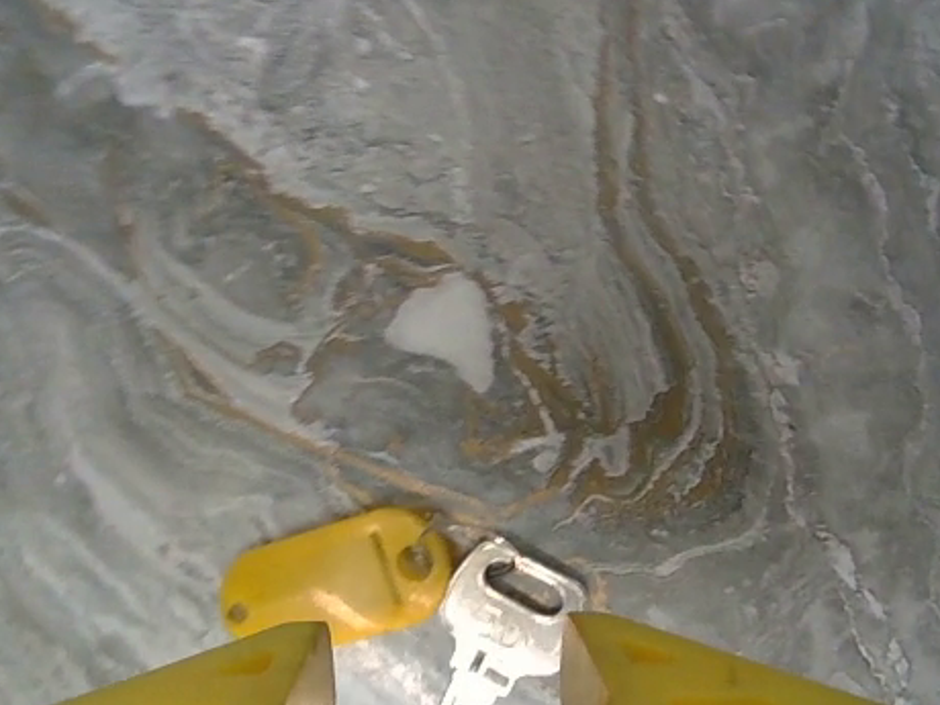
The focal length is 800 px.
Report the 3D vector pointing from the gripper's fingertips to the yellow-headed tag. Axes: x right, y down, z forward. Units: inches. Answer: (-0.6, 0.2, 2.1)
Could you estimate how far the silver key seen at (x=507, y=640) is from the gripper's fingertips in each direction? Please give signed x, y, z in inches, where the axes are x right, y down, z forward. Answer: (0.4, 0.6, 2.0)
